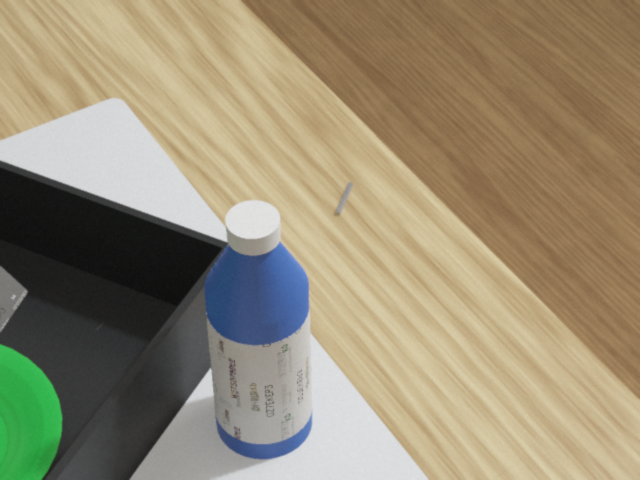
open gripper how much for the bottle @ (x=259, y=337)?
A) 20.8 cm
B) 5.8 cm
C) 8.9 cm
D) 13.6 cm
B
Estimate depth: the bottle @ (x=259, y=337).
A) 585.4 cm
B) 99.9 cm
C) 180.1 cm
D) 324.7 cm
B
